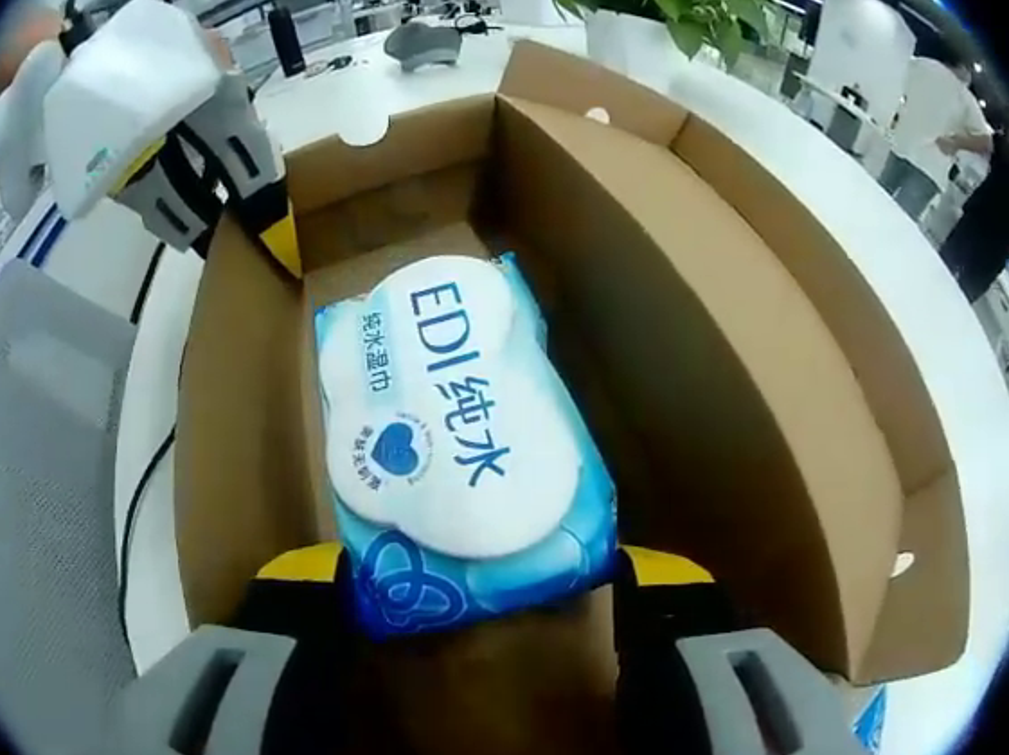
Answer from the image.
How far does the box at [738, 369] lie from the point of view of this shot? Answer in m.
Looks like 0.080 m.
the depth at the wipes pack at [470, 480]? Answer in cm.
Looks like 10.0 cm.
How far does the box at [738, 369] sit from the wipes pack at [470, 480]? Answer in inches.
About 3.0 in apart.
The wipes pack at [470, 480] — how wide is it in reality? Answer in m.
Just about 0.078 m.
